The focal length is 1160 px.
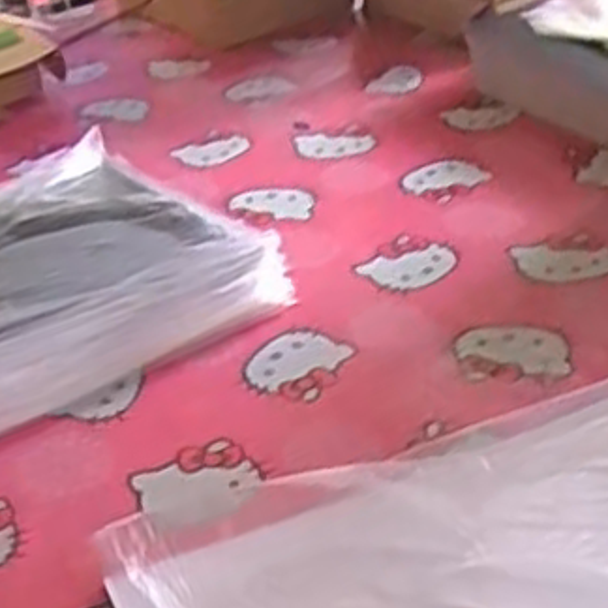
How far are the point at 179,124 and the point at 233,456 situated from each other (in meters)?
0.553

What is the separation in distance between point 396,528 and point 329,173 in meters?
0.508

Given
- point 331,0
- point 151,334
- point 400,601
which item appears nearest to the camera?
point 400,601

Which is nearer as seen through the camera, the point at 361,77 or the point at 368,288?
the point at 368,288

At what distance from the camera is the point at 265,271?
89.0 cm

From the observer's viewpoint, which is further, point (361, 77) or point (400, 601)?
point (361, 77)

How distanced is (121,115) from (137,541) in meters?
0.704

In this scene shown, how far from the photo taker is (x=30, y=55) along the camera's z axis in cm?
127.8

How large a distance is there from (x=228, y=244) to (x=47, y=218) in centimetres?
16.9

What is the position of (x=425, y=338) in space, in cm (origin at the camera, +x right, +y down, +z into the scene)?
(8.9, 2.6, 85.2)

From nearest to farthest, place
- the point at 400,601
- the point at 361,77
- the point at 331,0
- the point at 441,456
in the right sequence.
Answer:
1. the point at 400,601
2. the point at 441,456
3. the point at 361,77
4. the point at 331,0

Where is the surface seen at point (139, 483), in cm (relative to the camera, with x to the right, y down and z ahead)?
(-10.4, 11.4, 73.2)

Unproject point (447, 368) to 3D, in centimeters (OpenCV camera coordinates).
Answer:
(10.2, 4.6, 81.6)

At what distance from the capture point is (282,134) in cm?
118.4

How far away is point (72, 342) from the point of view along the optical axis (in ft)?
2.686

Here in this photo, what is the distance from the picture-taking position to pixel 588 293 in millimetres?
883

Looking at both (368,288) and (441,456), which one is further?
(368,288)

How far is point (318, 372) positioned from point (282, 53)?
64.9 centimetres

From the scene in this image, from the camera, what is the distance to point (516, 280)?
908mm

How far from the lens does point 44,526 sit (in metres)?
0.707

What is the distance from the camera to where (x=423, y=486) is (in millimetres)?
694

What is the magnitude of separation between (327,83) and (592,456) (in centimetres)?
68.7

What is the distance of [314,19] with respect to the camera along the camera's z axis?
152.0 cm
